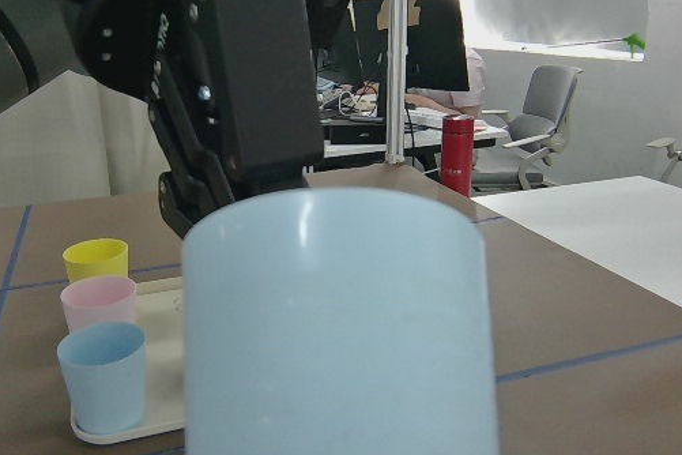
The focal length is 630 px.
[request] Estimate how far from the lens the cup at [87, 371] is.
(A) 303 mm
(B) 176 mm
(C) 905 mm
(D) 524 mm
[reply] (D)
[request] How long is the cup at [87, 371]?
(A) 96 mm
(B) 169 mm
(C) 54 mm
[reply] (A)
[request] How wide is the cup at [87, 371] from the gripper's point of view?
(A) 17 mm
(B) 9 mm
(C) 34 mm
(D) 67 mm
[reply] (D)
